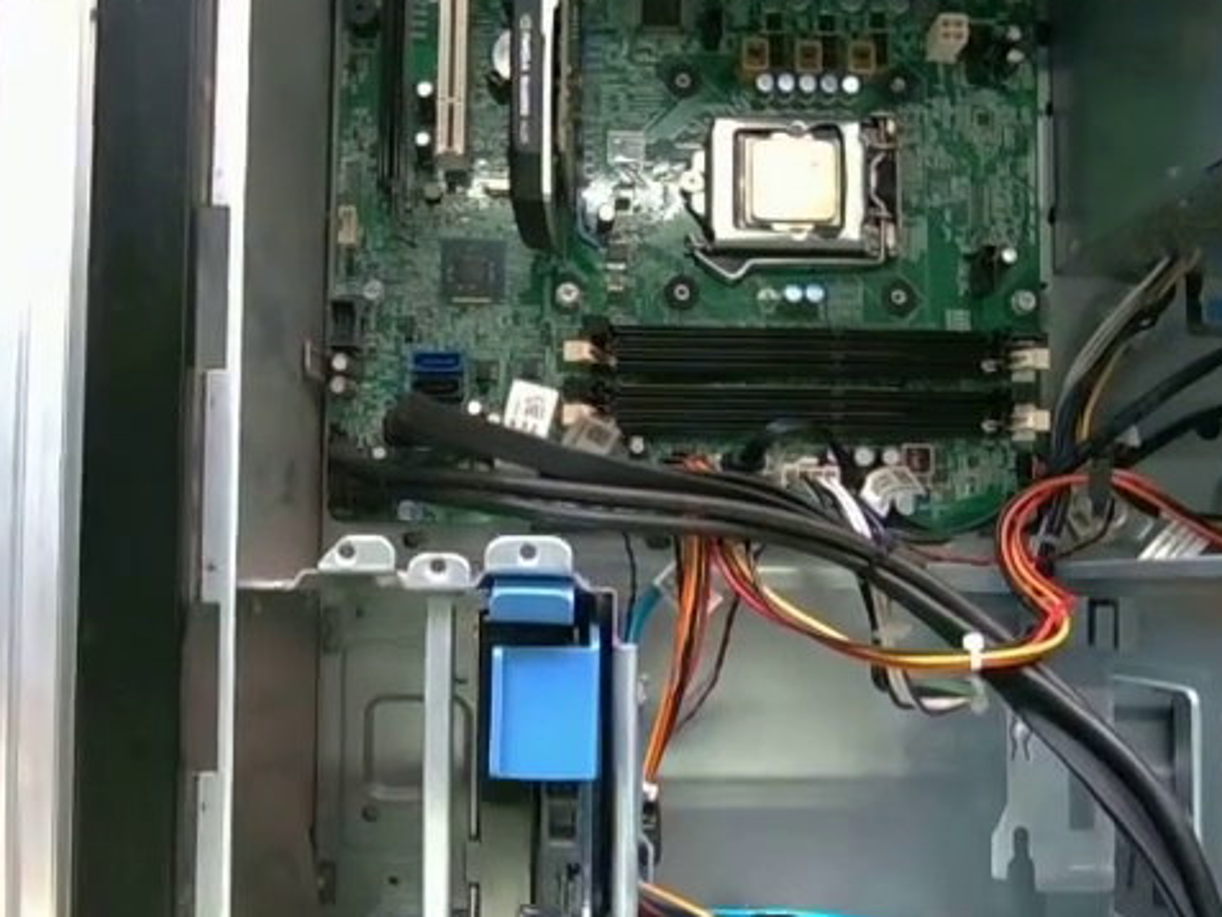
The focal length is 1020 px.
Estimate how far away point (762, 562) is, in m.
0.359
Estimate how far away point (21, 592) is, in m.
0.356
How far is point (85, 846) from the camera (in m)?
0.182
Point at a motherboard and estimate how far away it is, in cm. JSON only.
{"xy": [690, 183], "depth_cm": 34.7}
